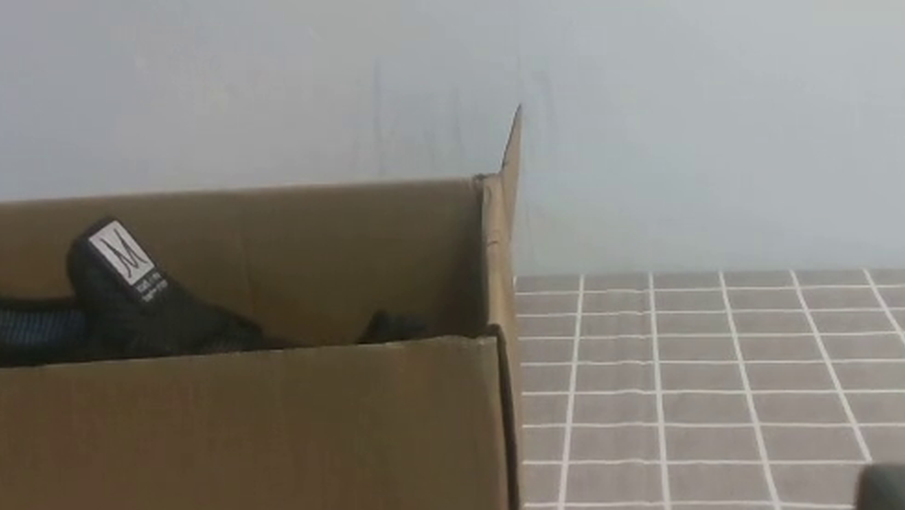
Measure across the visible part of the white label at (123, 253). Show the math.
Actual size ≈ 2.8 cm
Opposite edges: (102, 229), (143, 276)
Apparent size = √((143 − 102)² + (276 − 229)²) = 62 px
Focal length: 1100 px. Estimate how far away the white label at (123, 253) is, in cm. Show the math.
Distance from the camera = focal length × actual size / apparent size = 1100 × 2.8 / 62 = 49.7 cm
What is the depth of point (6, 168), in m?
0.788
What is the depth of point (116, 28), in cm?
72.9
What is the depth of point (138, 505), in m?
0.388
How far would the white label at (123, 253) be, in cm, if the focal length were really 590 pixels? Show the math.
Distance from the camera = focal length × actual size / apparent size = 590 × 2.8 / 62 = 26.6 cm
